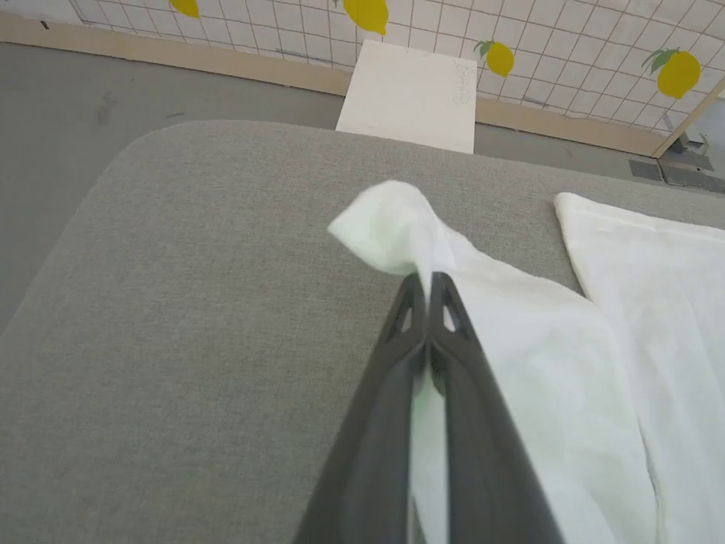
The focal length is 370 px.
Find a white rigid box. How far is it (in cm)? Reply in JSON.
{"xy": [409, 94], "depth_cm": 64.8}
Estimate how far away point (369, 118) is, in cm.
61.1
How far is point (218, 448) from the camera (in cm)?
18.0
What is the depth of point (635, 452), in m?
0.179
